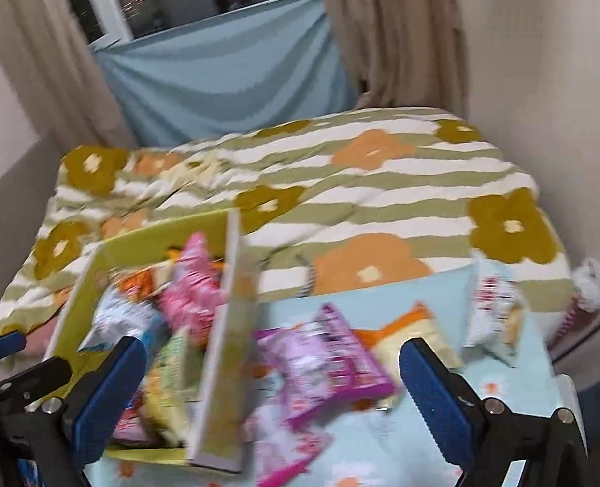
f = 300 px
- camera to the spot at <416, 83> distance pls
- The camera is 46.8in from the spot at <416, 83>.
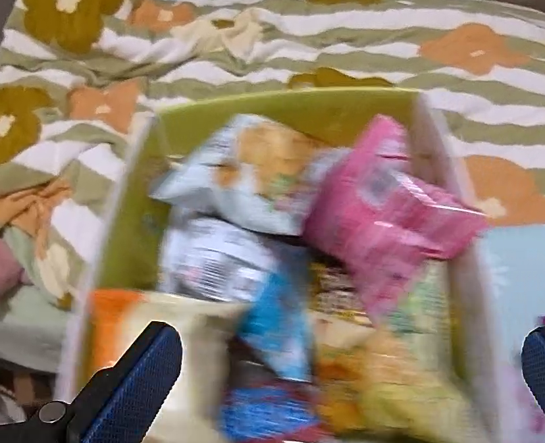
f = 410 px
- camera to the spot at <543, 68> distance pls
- The camera is 31.5in from the spot at <543, 68>.
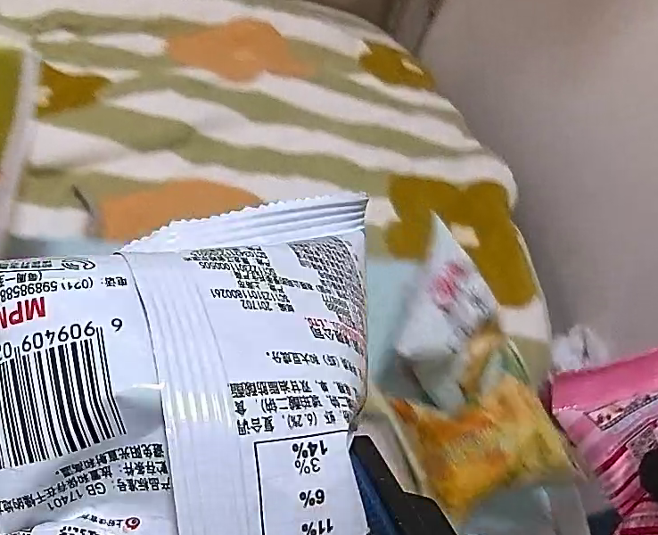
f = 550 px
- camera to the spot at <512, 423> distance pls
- The camera is 12.2in from the spot at <512, 423>.
